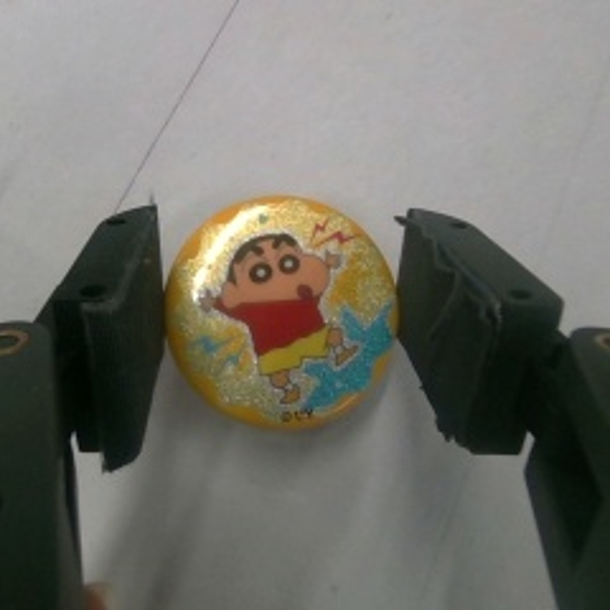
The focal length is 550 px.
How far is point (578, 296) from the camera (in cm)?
11.8
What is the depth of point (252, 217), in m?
0.098
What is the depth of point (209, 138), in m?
0.128
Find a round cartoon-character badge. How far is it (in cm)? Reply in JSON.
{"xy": [278, 288], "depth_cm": 9.5}
